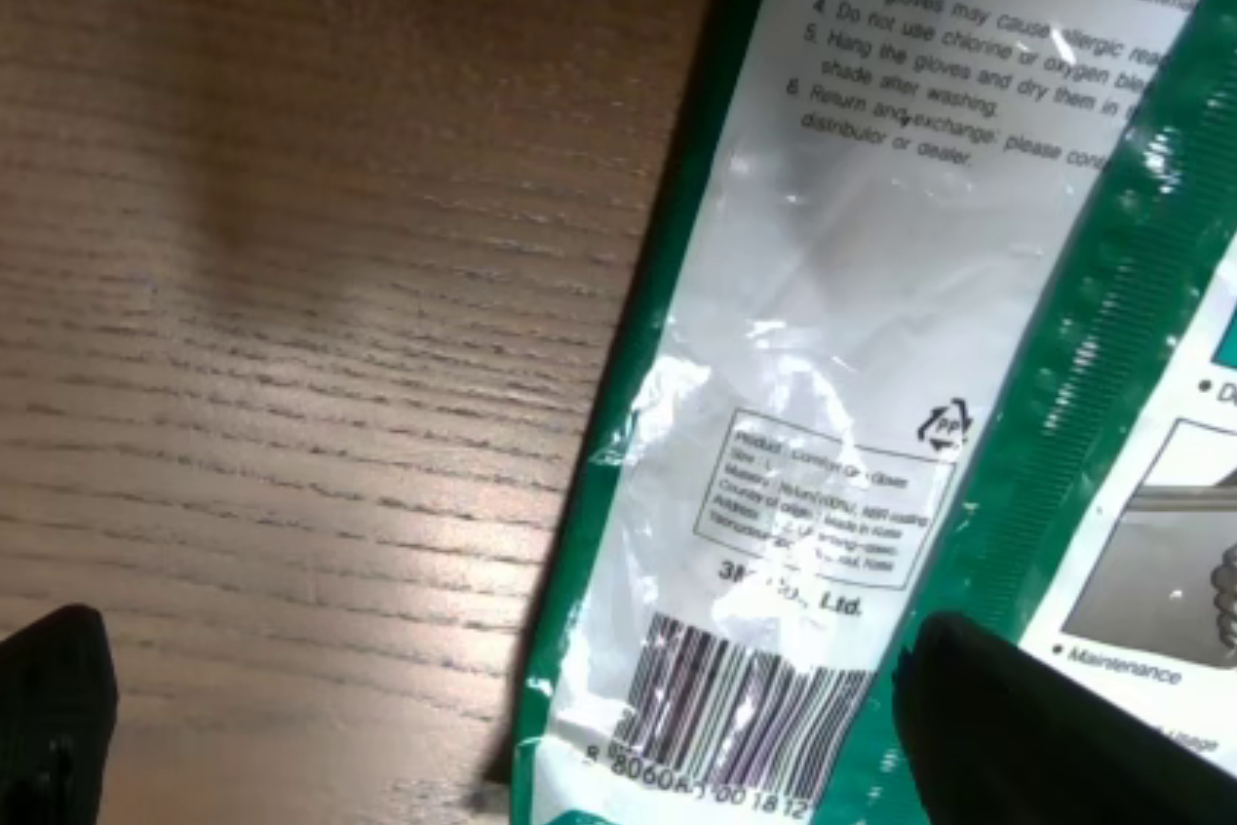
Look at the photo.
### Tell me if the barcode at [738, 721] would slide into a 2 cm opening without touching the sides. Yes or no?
no

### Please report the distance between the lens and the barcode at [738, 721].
Its depth is about 152 mm.

